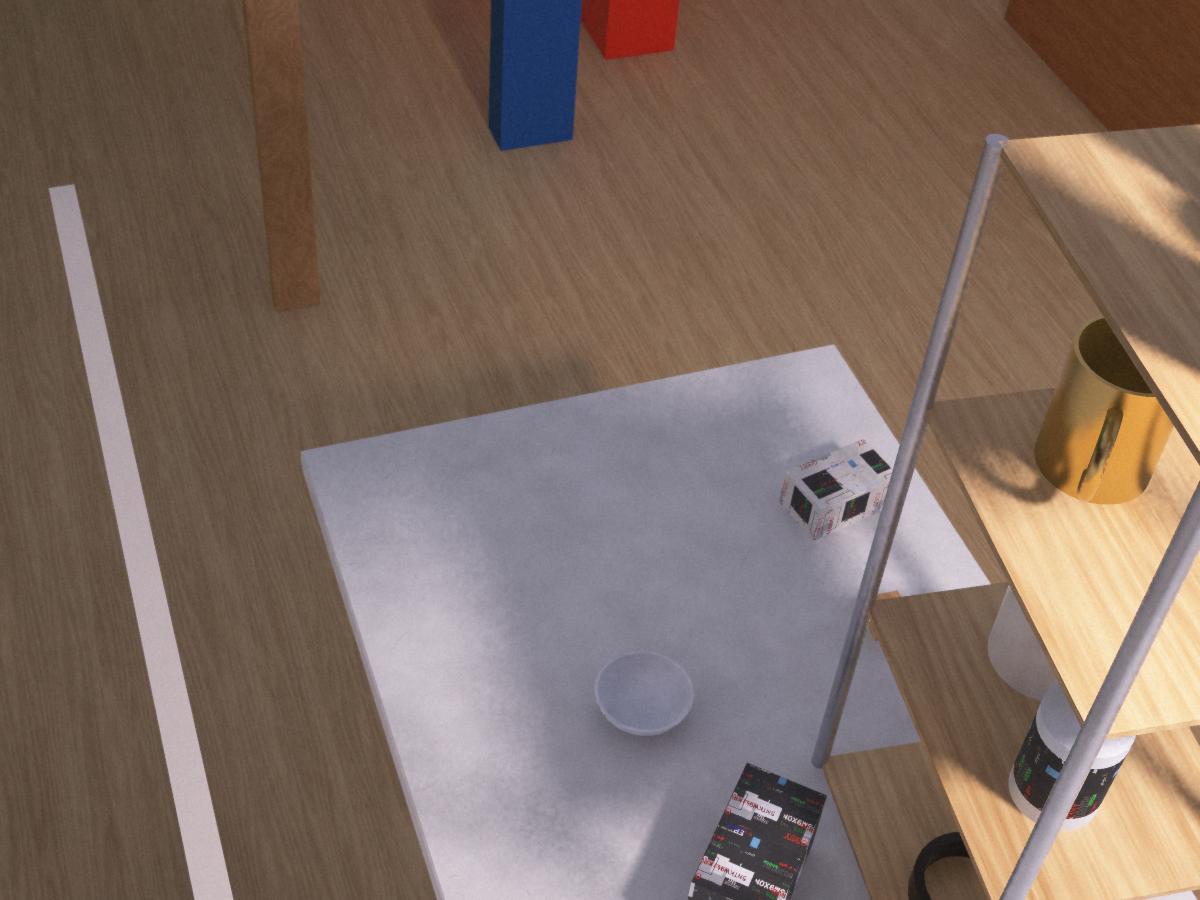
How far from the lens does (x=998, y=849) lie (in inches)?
43.56

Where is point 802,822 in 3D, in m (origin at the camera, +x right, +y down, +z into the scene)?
(0.156, 0.287, 1.272)

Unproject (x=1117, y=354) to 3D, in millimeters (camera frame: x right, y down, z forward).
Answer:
(329, -61, 1048)

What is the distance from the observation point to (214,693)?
84.51 inches

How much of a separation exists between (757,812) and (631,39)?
2.232 m

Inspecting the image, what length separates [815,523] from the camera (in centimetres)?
156.3

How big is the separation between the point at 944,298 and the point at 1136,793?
386mm

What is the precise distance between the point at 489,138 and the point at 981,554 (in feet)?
4.026

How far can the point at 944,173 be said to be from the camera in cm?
305.4

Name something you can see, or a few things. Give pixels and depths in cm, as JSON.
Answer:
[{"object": "box", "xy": [836, 489], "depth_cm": 156.5}]

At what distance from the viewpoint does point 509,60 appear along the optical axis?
287.4cm

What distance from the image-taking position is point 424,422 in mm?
2516

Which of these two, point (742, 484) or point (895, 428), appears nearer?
point (742, 484)

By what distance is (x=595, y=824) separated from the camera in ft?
4.420

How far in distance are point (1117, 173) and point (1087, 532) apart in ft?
0.748

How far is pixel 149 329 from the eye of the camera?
2.620 metres

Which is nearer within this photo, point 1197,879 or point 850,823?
point 1197,879

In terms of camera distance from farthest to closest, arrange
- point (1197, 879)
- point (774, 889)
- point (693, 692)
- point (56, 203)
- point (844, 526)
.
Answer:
point (844, 526), point (693, 692), point (56, 203), point (774, 889), point (1197, 879)
